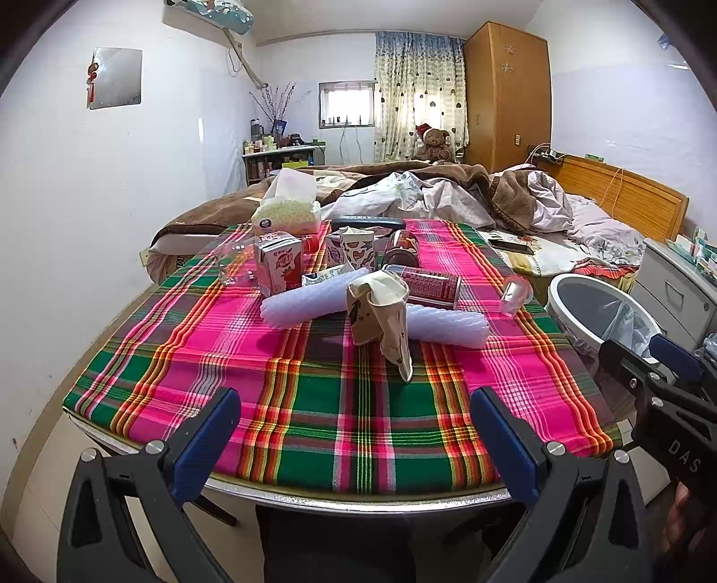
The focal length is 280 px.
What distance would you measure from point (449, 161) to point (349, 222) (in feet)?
7.852

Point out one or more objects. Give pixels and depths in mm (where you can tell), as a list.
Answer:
- milk carton (278, 265): 312 mm
- white-rimmed bin (601, 310)
- tissue pack (287, 211): 513 mm
- crumpled paper bag (381, 310): 184 mm
- crushed clear plastic cup (516, 294)
- clear bottle (233, 265)

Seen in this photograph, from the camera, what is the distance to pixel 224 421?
0.287ft

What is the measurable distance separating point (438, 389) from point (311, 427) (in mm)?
107

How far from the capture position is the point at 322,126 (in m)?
2.351

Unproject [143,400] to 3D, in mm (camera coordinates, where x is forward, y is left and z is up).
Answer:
(190, 195, -84)

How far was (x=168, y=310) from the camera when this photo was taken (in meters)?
0.315

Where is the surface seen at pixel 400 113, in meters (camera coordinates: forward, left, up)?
(2.154, -0.446, 1.900)

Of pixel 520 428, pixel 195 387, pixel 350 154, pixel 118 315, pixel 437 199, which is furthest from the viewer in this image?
pixel 350 154

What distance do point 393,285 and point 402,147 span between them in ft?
8.921

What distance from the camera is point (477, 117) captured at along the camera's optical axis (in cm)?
182.4

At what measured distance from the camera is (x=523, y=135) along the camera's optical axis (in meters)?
1.538

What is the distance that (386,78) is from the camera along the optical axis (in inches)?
76.72

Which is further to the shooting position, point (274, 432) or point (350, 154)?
point (350, 154)

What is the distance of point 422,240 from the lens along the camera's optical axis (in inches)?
19.65

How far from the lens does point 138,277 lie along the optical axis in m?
1.176

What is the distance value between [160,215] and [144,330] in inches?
58.17

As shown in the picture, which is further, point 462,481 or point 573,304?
point 573,304
